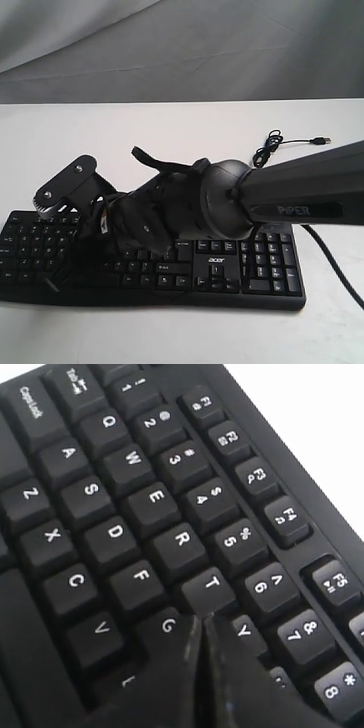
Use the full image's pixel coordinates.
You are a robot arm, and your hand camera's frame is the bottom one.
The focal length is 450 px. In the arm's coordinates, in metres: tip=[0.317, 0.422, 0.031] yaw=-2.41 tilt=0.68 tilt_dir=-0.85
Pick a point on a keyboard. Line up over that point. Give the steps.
Keyboard: at (87, 499)
Where the gripper would land: (199, 674)
Gap right in the image ~ -0.041 m
Gap up in the image ~ 0.059 m
Image right, in the arm's axes = (cos(yaw), sin(yaw)) = (cos(-2.41), sin(-2.41)) = (-0.744, -0.668)
Image up, in the arm's axes = (-sin(yaw), cos(yaw)) = (0.668, -0.744)
Move = gap right * image right + gap up * image up = -0.041 * (-0.744, -0.668) + 0.059 * (0.668, -0.744) = (0.070, -0.017) m
Target = tip + move = (0.317, 0.422) + (0.070, -0.017) = (0.387, 0.405) m
Length of the move = sqrt(0.070**2 + (-0.017)**2) = 0.072 m
Lined up to begin with (within 0.02 m)? 0.072 >= 0.02, so no
